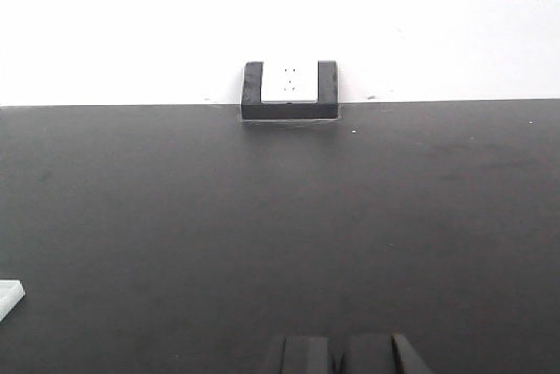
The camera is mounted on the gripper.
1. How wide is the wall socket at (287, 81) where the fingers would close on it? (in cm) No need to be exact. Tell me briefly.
The wall socket at (287, 81): about 9 centimeters.
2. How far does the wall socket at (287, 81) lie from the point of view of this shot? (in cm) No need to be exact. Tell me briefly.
Close to 80 centimeters.
